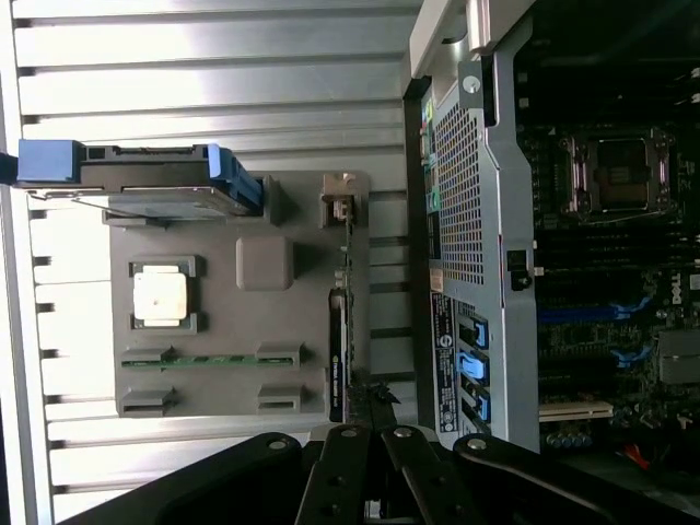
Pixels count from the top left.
Side to side, the width of the CPU socket at (618,168) is about 0.085m.
